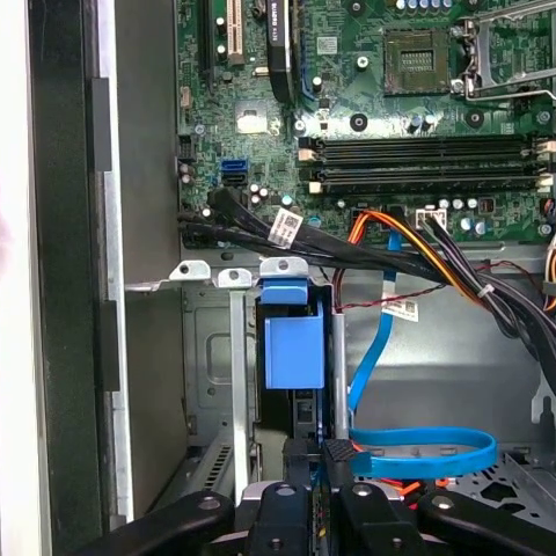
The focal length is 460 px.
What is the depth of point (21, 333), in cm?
33.7
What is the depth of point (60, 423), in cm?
15.5
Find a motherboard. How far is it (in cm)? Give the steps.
Pixel: (326, 109)
Opposite edges: (178, 121), (553, 121)
Span in the image = 553 − 178 = 375 px
Real span ≈ 24.5 cm
Distance from the camera = focal length × real span ÷ span in the image = 460 × 24.5 ÷ 375 = 30.1 cm
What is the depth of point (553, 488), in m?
0.275
